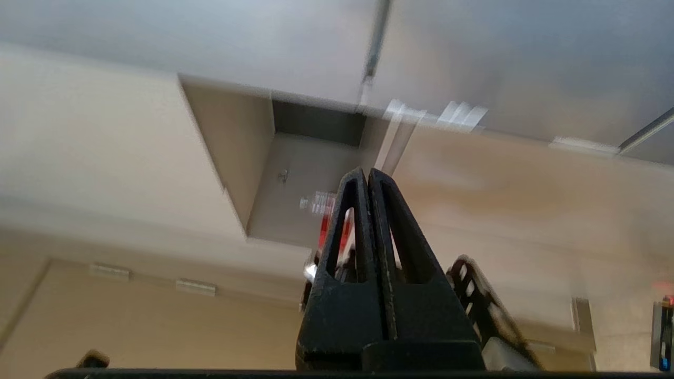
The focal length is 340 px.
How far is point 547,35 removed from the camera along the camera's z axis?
345 mm

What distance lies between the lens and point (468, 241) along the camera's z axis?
3.256 feet

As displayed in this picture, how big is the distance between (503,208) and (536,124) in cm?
39.7

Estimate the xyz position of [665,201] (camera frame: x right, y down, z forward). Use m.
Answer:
(0.670, 0.018, 0.675)

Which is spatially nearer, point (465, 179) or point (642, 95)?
point (642, 95)

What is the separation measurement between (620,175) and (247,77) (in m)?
0.691

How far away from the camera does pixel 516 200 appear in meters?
0.766

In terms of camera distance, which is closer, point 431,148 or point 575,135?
point 575,135

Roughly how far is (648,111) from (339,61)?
0.383 metres

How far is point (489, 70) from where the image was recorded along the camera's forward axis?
1.287ft

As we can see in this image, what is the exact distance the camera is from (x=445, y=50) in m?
0.380

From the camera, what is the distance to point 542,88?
402mm

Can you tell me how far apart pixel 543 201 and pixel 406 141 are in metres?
0.360

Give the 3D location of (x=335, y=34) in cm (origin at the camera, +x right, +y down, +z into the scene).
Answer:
(0.0, -17.9, 38.3)

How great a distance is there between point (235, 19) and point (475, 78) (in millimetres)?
291

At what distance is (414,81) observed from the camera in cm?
42.2

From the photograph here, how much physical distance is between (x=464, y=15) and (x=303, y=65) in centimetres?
19.5

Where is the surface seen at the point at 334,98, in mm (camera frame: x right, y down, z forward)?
(-2, -130, 468)

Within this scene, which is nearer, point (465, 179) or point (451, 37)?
point (451, 37)

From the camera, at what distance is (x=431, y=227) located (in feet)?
3.150

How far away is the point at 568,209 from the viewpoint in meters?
0.758
